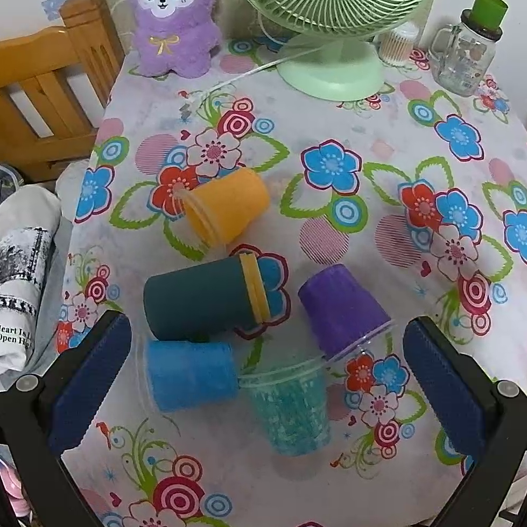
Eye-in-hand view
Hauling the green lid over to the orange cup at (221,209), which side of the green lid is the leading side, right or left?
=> left
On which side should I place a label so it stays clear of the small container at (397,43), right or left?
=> left
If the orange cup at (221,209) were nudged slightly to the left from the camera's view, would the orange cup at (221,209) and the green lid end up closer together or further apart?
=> further apart
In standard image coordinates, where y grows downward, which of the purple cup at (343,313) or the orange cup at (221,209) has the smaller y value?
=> the orange cup
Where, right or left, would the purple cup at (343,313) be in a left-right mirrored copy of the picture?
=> left
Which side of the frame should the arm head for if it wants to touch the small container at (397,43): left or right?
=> right
